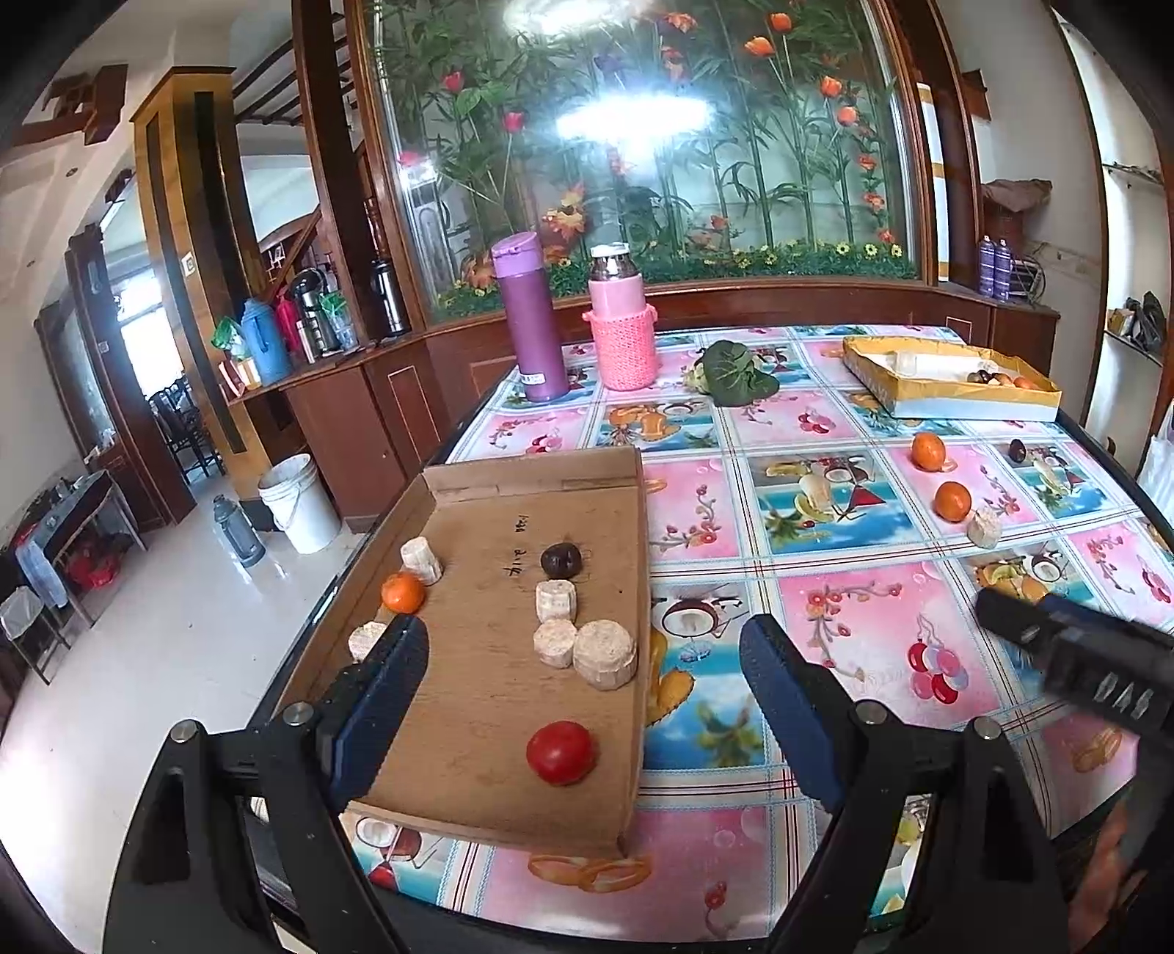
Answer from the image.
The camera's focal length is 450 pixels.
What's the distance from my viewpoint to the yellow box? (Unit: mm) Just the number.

355

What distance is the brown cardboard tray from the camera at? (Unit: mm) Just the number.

210

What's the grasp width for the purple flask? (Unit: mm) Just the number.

60

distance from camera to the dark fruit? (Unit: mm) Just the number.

296

